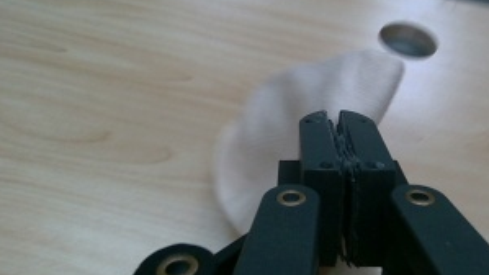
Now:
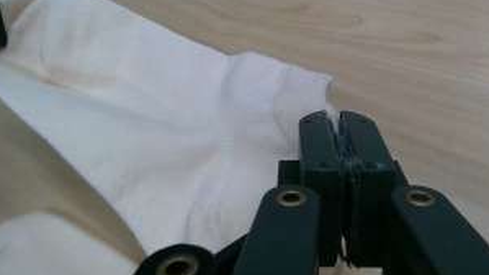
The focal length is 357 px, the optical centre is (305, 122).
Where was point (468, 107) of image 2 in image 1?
hidden
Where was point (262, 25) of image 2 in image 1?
[46, 164]
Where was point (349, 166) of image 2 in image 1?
on the gripper
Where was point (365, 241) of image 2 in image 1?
on the gripper
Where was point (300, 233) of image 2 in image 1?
on the gripper
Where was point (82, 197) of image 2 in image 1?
out of view
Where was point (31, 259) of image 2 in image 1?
out of view
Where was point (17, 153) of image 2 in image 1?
out of view
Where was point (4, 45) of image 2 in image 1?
out of view
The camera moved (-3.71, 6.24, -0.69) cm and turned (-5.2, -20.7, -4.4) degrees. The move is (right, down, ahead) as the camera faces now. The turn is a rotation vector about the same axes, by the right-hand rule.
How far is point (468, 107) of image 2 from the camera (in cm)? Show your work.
Match in image 1: hidden, so can't triangulate
Estimated depth ≈ 18.2 cm
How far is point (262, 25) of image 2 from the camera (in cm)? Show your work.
Match in image 1: (46, 164)
Lens distortion: small
With the camera's turn undone = (46, 164) rotated by (5.2, 20.7, 4.4) degrees = (207, 115)
Disparity in y = 115 − 25 = 90 px
Pixels from centre = 115 − 122 = -7 px
Depth = (focal length × move down − pixels from centre × move ahead) / disparity = (357 × 6.24 − (-7) × (-0.69)) / 90 = (2227.68 − 4.83) / 90 = 2222.85 / 90 = 24.7 cm
